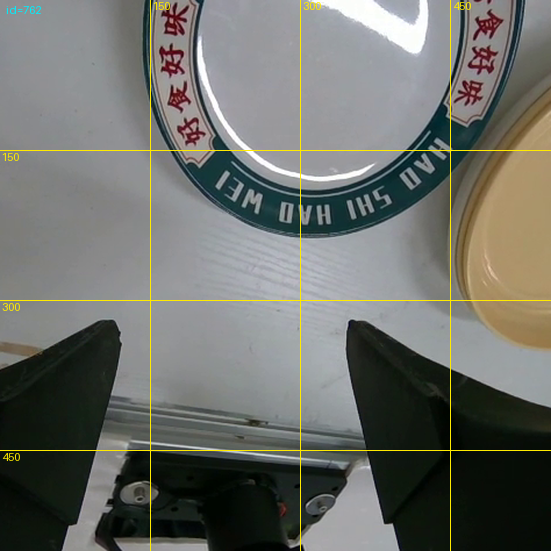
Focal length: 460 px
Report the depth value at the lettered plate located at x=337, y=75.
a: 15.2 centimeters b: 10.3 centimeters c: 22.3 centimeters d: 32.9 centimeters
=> c: 22.3 centimeters
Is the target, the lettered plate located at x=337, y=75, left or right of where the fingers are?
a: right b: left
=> a: right
